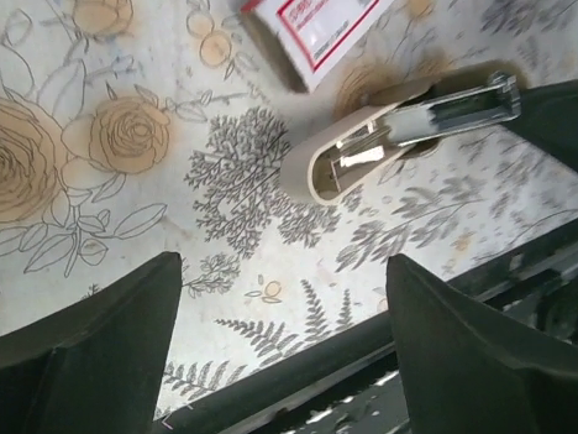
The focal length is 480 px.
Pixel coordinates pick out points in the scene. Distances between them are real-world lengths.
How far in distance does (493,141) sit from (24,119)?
233 millimetres

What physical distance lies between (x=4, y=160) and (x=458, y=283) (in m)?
0.249

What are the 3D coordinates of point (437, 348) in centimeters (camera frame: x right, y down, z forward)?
(3.1, 2.7, 10.1)

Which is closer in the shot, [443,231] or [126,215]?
[126,215]

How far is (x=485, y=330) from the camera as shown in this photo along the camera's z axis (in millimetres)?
88

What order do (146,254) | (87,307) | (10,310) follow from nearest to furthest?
(87,307) < (10,310) < (146,254)

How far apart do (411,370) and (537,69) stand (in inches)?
8.95

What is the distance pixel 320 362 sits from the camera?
0.805ft

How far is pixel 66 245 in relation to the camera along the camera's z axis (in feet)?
0.524

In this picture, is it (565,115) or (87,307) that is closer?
(87,307)

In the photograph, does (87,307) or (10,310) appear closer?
(87,307)

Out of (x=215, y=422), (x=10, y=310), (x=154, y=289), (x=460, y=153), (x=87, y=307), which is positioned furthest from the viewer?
(x=460, y=153)

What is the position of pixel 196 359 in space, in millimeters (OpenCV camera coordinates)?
(-38, 59, 200)

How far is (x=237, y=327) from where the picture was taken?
207 millimetres

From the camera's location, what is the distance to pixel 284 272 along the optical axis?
213mm

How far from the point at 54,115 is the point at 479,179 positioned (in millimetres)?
220

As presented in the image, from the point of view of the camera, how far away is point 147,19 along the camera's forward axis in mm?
154

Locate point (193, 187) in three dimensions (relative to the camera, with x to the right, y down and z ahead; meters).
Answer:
(-0.036, -0.011, 0.179)

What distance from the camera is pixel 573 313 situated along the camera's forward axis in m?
0.359

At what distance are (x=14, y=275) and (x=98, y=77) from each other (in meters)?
0.068

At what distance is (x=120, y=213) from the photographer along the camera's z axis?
0.167 metres

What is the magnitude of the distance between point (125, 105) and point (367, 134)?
0.094 meters

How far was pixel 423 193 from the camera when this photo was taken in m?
0.248
